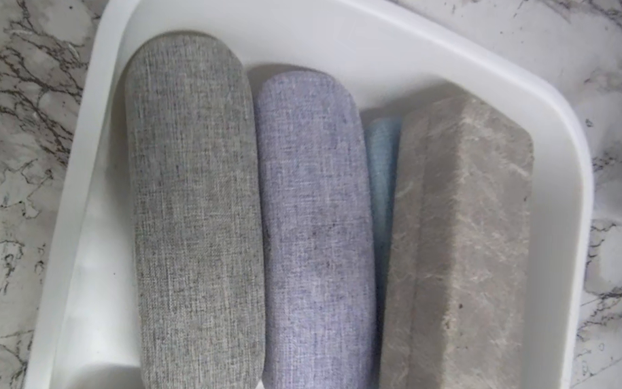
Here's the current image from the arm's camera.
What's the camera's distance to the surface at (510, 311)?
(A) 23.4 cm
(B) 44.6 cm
(A) 23.4 cm
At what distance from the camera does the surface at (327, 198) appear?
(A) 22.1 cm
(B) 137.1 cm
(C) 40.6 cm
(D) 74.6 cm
(A) 22.1 cm
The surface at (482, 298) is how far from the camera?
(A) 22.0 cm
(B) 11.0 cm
(A) 22.0 cm
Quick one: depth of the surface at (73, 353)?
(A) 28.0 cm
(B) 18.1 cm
(B) 18.1 cm
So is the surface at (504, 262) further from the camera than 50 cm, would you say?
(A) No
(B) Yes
(A) No
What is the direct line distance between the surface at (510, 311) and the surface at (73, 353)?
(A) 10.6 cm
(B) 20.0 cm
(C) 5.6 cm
(B) 20.0 cm
